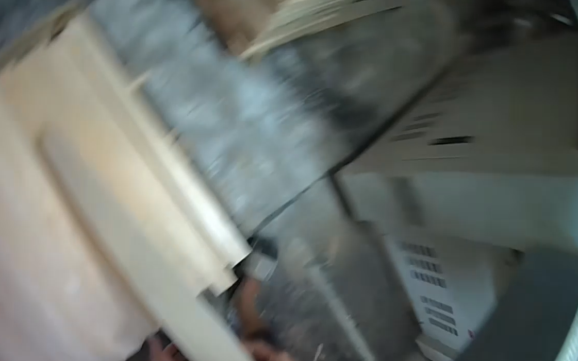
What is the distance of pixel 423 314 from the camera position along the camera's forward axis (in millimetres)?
1227

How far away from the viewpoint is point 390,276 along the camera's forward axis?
1.29 meters

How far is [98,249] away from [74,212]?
0.338ft

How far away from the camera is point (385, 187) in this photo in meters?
0.95

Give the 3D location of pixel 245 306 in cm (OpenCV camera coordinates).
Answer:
(-12.5, 38.9, 92.2)

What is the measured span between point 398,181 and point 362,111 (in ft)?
1.60

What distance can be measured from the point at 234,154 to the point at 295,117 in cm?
27.0

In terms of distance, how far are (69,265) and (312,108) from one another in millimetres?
964

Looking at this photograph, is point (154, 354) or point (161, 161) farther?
point (161, 161)

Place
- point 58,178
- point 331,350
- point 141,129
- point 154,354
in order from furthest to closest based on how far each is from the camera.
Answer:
point 331,350 > point 141,129 > point 58,178 > point 154,354

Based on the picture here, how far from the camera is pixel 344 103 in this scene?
1.24 meters

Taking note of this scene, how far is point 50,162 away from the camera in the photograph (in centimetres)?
58.0

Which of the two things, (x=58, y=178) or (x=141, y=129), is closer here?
(x=58, y=178)

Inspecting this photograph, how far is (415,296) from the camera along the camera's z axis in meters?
1.22

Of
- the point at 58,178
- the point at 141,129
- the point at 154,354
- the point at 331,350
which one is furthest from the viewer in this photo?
the point at 331,350

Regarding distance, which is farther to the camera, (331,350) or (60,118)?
(331,350)

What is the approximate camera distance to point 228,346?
16.54 inches

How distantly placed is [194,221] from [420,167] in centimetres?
65.4

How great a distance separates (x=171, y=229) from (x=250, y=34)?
1.998 ft

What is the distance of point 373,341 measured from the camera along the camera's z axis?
1.33m

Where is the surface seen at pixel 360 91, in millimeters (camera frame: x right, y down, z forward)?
(312, -375, 1285)

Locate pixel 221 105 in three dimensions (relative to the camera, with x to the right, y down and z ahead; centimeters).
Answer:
(-22.1, -25.9, 105.3)

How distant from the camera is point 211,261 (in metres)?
0.80
